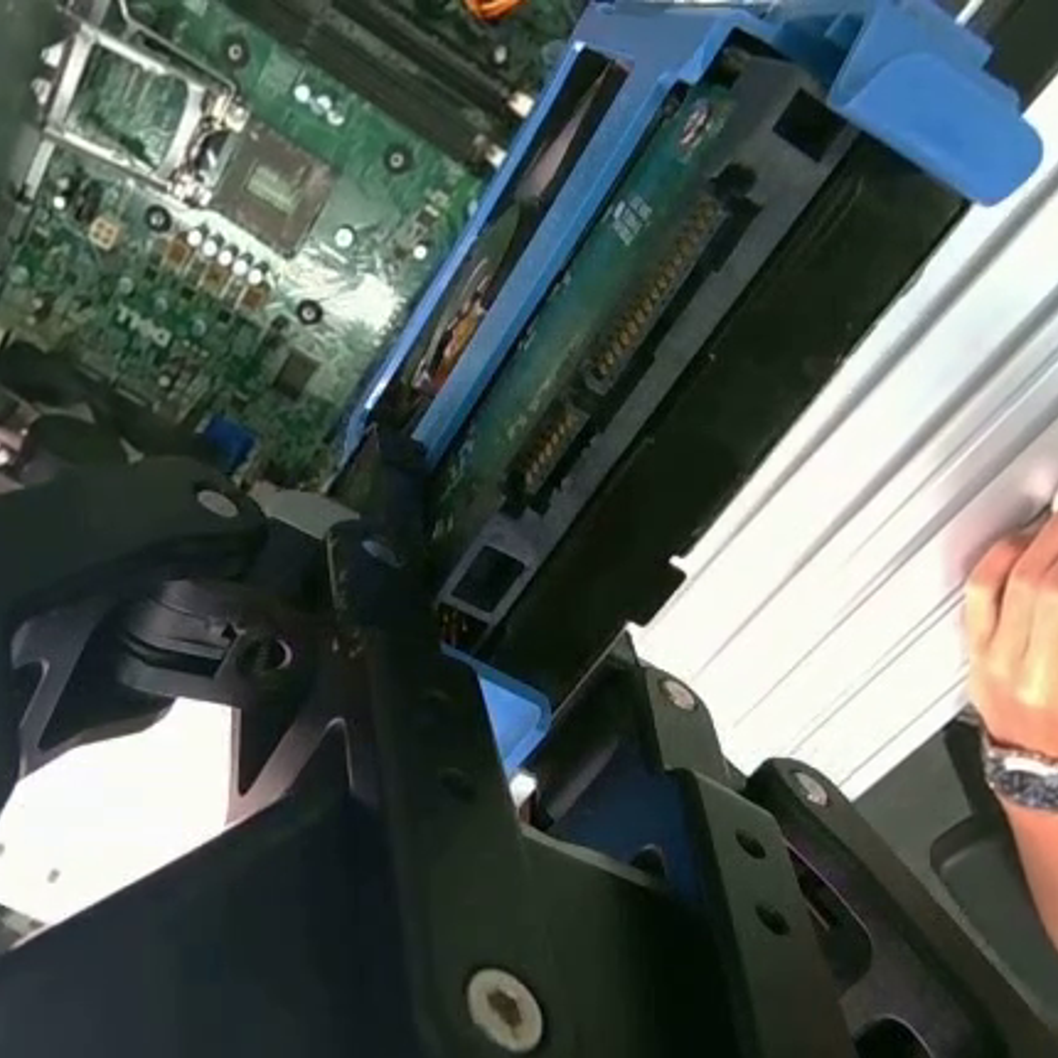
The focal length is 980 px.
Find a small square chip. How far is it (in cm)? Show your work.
Position in the image: (274, 190)
Endpoints: (230, 164), (316, 216)
Size in the image = √((316 − 230)² + (216 − 164)²) = 100 px
Actual size ≈ 4.1 cm
Depth = focal length × actual size ÷ size in the image = 980 × 4.1 ÷ 100 = 40.2 cm
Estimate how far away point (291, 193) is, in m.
0.406
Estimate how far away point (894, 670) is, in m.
0.529
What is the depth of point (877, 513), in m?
0.483
